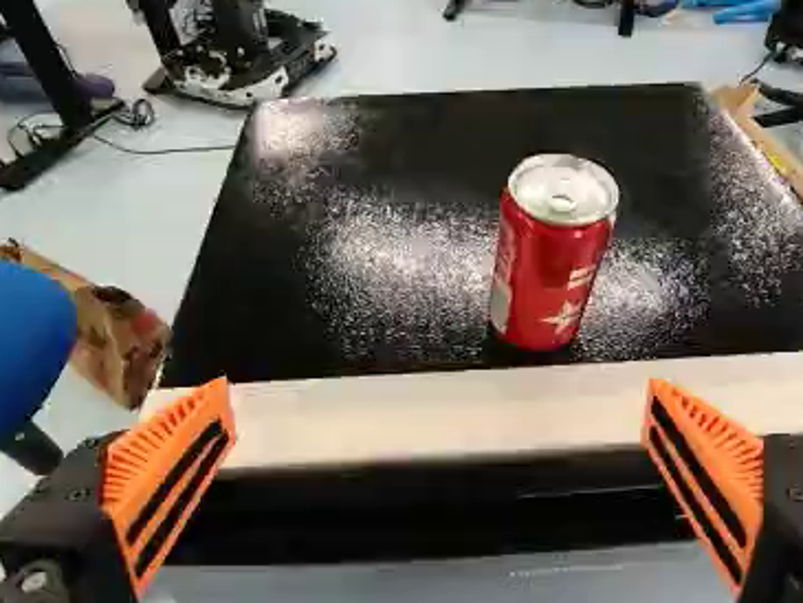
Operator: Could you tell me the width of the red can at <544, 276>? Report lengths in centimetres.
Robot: 5.3 cm
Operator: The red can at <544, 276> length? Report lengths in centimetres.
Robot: 11.2 cm
